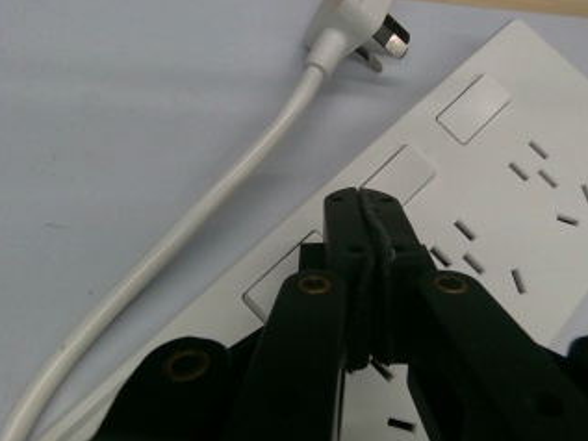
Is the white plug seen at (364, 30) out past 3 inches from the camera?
Yes
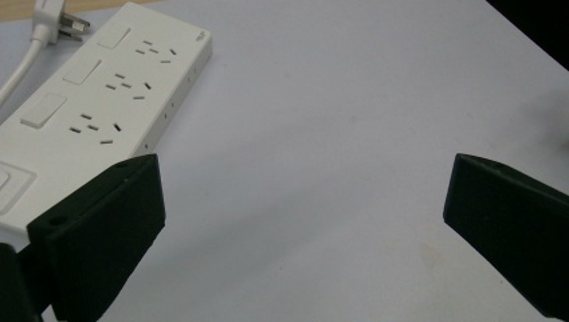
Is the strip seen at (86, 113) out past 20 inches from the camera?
No
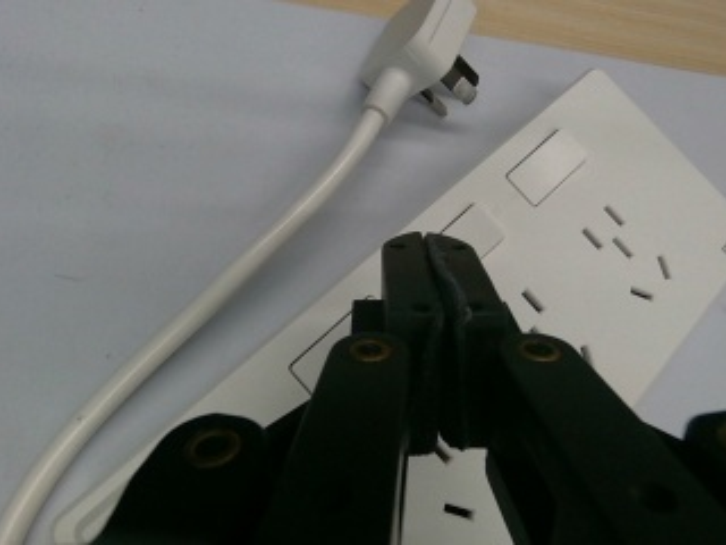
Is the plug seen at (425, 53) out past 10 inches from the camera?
No
